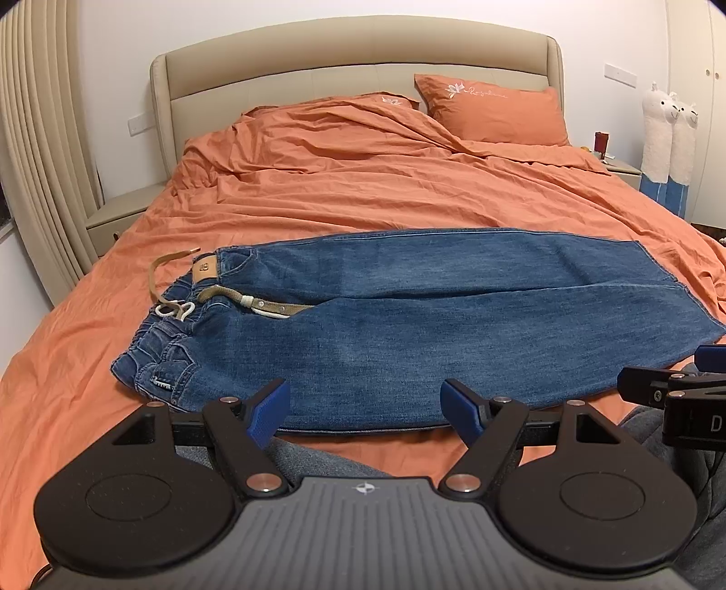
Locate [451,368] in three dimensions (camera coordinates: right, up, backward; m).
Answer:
(0.096, -0.072, -0.360)

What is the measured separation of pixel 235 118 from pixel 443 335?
4.084 feet

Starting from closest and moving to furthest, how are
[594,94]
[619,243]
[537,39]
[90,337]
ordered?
[90,337], [619,243], [537,39], [594,94]

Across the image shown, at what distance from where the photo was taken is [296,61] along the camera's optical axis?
1.096 metres

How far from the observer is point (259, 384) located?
0.347 metres

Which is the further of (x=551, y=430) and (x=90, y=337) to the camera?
(x=90, y=337)

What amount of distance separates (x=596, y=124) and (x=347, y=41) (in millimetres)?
1429

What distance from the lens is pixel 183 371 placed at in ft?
1.034

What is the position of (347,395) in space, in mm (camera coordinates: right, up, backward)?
(-16, -95, -340)

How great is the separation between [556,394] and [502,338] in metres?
0.100

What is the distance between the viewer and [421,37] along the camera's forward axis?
3.576 feet

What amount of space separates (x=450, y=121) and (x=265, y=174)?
728 millimetres

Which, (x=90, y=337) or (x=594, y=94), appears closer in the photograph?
(x=90, y=337)

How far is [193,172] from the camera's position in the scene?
998 mm

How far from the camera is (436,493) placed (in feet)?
0.192

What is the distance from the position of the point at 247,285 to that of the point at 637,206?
1007mm

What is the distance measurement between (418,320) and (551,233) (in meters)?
0.388

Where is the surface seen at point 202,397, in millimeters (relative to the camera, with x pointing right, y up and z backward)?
(-157, -93, -296)

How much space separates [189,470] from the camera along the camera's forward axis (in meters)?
0.059

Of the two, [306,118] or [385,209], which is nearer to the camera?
[385,209]

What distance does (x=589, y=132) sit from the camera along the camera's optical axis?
4.651ft

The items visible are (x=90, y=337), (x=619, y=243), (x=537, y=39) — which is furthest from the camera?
(x=537, y=39)

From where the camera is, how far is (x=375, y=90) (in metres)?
1.172
